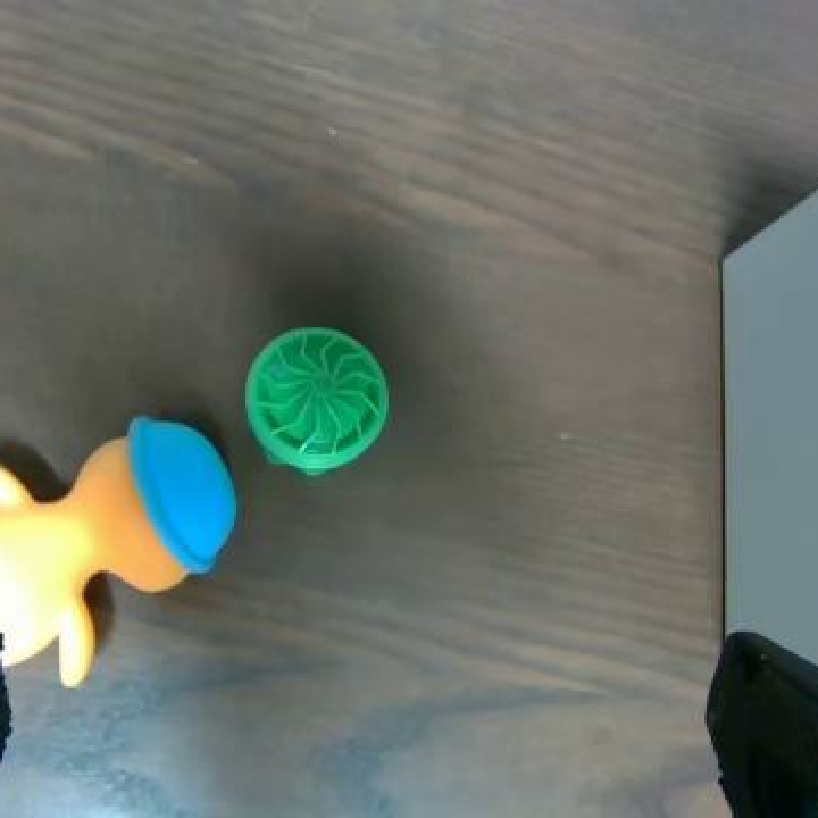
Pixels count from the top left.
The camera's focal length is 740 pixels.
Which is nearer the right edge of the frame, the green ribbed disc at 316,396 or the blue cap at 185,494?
the green ribbed disc
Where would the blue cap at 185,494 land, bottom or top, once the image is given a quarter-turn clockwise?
top
